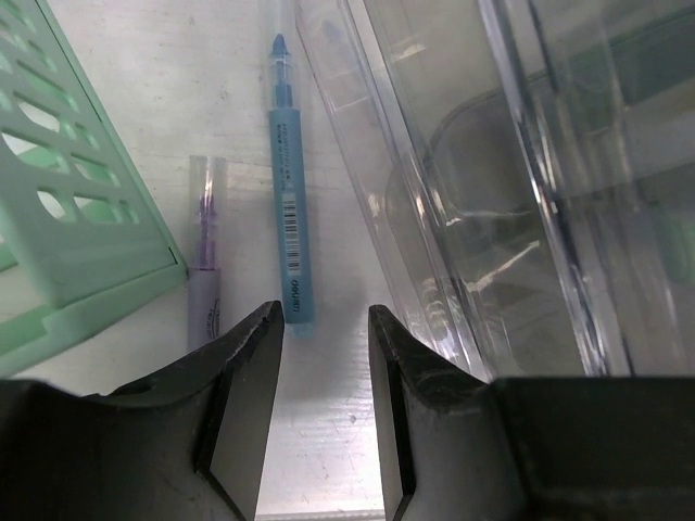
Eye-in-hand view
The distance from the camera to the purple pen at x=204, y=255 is 0.148 metres.
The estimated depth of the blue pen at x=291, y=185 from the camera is 0.152 metres.
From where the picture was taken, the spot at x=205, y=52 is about 0.150 metres away.
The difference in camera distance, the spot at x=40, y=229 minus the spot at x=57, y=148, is -0.026 metres.
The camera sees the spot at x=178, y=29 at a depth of 0.148 metres.
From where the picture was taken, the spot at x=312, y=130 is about 0.158 metres away.
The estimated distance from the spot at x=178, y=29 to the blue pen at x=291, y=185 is 0.067 metres.
